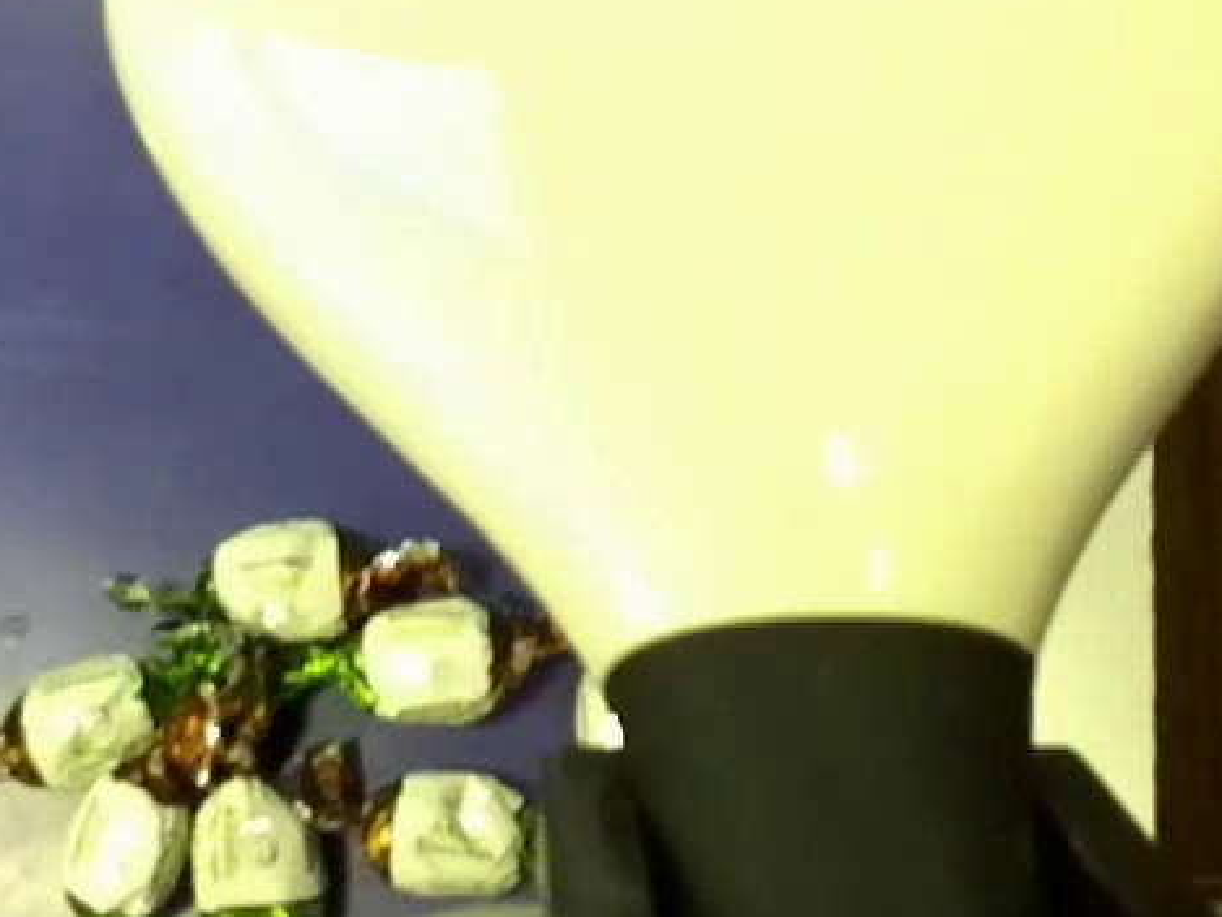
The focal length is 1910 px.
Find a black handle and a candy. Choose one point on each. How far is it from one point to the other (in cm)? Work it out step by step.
Black handle: pixel (829, 735), depth ≈ 14.8 cm
Candy: pixel (251, 845), depth ≈ 32.5 cm
Gap in the image plane ≈ 6.9 cm
Depth gap = 32.5 - 14.8 = 17.7 cm
Straight-line distance = √(gap in the image plane² + depth gap²) = √(6.9² + 17.7²) = 19.0 cm
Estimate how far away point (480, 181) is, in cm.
15.5
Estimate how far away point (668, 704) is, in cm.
15.3
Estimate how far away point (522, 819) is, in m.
0.334
